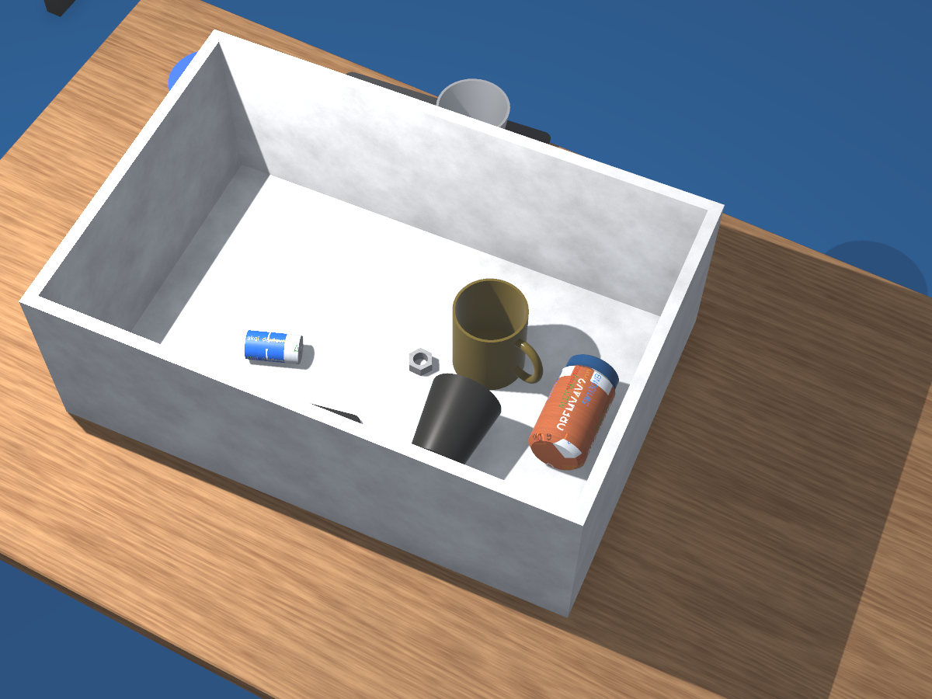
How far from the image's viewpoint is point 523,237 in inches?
69.33

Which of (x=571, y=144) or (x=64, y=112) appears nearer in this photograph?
(x=64, y=112)

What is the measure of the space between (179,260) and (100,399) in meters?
0.242

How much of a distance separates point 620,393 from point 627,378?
0.069 ft

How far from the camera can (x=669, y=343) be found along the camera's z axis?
156.4 centimetres

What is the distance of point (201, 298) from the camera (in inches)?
70.17

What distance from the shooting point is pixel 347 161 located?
1786mm

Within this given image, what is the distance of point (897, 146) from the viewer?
123.43 inches

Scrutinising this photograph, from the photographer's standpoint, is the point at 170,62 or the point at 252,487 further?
the point at 170,62

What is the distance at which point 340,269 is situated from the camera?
1.805 m

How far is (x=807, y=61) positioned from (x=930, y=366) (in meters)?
1.649

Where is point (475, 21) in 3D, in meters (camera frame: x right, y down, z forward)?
(0.021, -0.708, 3.309)

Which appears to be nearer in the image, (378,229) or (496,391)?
(496,391)

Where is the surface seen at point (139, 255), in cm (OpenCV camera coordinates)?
(-36.3, -10.5, 170.6)

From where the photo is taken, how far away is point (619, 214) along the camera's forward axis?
5.422 ft

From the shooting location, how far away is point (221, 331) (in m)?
1.759

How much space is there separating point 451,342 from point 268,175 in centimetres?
33.1
